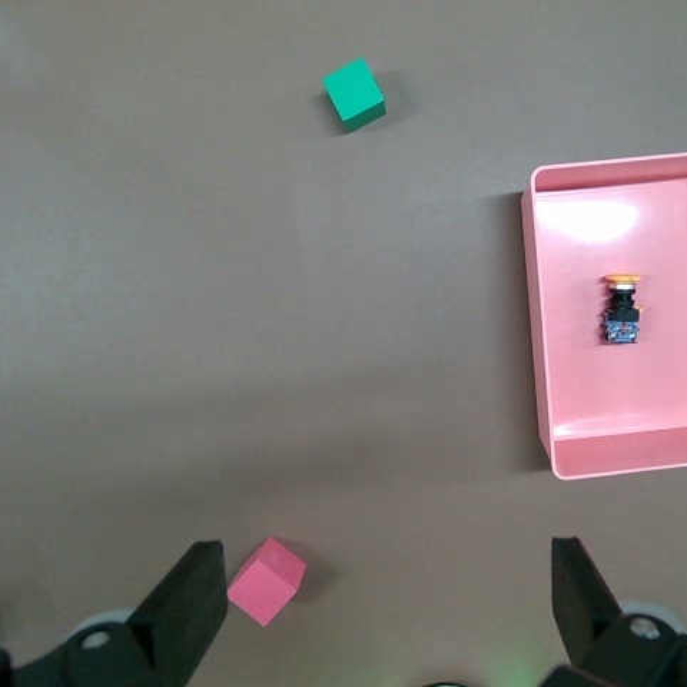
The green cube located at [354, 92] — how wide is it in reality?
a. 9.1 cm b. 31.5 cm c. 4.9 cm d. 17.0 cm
c
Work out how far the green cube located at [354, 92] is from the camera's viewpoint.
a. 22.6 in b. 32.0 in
a
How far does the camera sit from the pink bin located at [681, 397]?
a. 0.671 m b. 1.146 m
a
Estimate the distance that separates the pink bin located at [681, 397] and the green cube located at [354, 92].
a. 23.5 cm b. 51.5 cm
b
